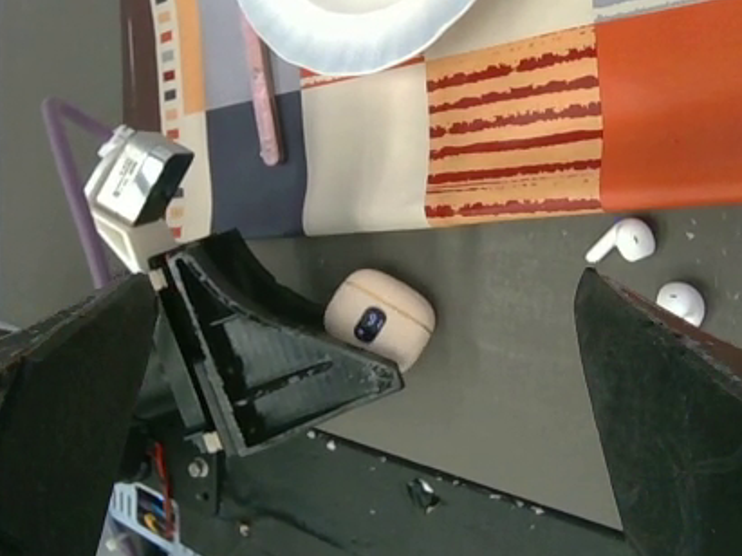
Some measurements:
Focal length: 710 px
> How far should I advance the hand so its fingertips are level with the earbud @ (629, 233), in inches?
3.8 inches.
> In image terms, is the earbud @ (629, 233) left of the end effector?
No.
